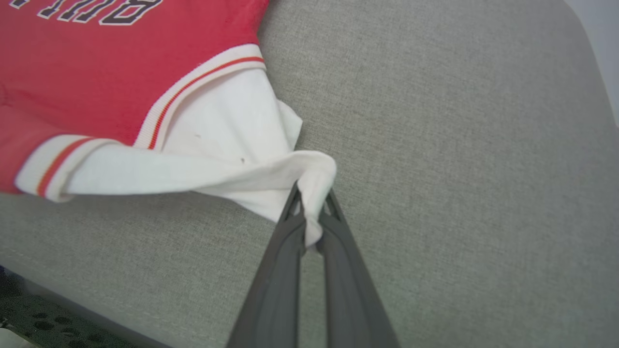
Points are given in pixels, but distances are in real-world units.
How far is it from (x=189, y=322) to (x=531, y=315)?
8.43 inches

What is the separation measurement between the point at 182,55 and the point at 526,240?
0.268 m

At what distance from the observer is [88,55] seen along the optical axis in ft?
0.502

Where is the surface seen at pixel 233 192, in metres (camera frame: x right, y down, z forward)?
(-0.039, 0.010, 0.125)

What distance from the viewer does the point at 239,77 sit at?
0.149 metres

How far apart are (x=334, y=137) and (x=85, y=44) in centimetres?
18.3

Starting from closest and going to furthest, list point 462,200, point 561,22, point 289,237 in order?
1. point 289,237
2. point 462,200
3. point 561,22

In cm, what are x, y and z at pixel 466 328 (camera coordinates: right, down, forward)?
(9.7, 9.7, 14.1)

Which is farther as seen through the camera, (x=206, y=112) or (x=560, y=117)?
(x=560, y=117)

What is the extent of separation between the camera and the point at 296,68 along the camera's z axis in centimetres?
17.5

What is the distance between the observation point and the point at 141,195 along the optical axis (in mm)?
145

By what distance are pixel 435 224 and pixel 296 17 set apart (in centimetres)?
19.0

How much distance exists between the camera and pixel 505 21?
0.233 meters

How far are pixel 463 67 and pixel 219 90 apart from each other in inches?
7.74

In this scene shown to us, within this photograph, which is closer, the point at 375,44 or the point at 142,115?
the point at 142,115

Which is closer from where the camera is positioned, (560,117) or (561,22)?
(560,117)

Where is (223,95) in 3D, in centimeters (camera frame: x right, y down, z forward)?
(-5.3, -4.7, 14.6)

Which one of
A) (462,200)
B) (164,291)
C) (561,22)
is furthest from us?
(561,22)

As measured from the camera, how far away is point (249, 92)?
145 millimetres

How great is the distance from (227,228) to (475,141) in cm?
18.6

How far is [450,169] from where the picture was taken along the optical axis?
0.165m

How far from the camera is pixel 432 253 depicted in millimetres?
150

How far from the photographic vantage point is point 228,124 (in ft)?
0.460
